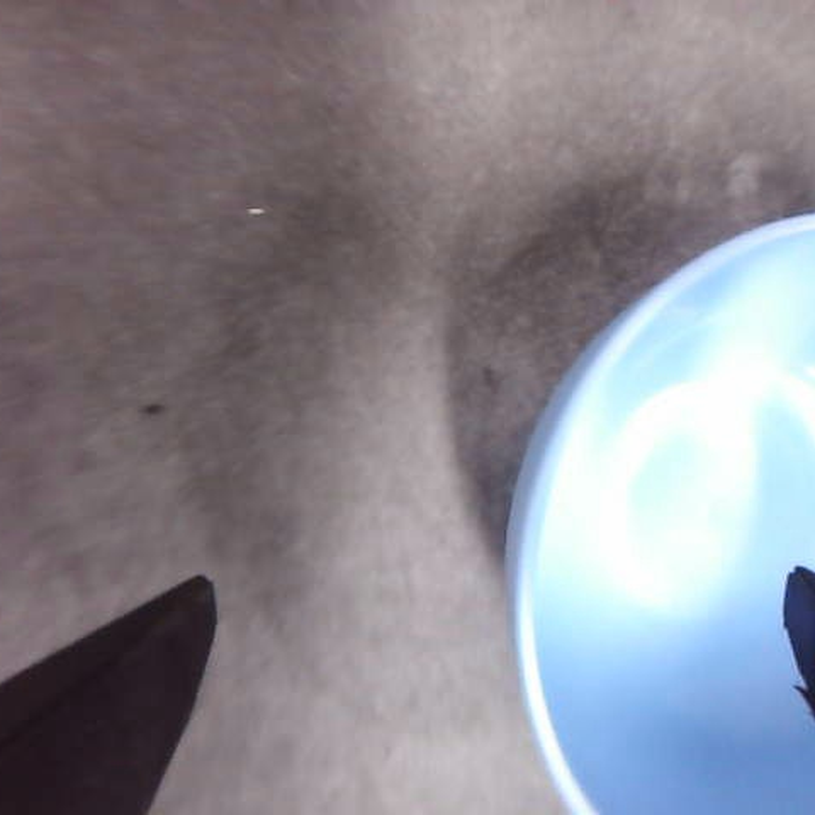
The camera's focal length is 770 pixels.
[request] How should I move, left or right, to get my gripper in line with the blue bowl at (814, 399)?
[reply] right
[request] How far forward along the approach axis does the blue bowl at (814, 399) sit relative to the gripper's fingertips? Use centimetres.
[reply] 8.0 centimeters
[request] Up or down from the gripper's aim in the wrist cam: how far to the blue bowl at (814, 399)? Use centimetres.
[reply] 0.4 centimeters up
